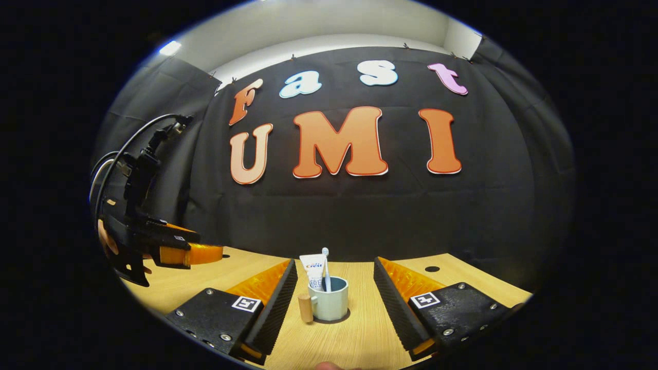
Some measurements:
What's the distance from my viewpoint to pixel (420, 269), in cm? 41.8cm
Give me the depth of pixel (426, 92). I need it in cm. 49.3cm
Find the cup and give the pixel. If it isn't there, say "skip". (330, 304)
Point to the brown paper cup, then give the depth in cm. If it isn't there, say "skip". skip
